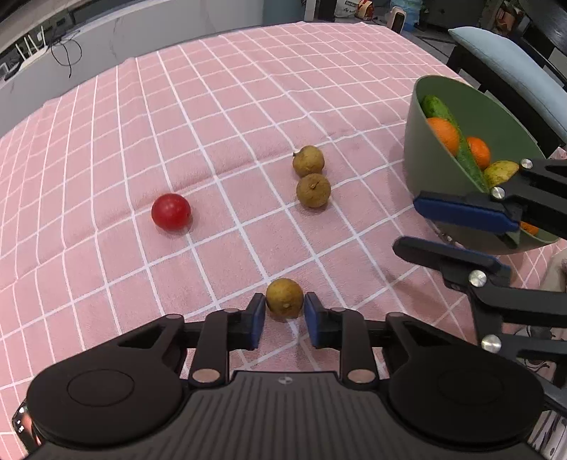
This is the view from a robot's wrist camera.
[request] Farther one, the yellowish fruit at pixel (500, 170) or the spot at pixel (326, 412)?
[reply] the yellowish fruit at pixel (500, 170)
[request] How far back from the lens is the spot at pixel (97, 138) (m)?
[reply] 0.231 metres
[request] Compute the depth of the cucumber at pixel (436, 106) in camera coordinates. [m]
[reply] 0.202 metres
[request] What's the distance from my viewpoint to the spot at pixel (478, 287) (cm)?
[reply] 8.1 centimetres
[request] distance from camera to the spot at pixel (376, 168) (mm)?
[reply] 234 millimetres
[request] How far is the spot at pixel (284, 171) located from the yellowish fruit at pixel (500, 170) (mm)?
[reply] 214 millimetres
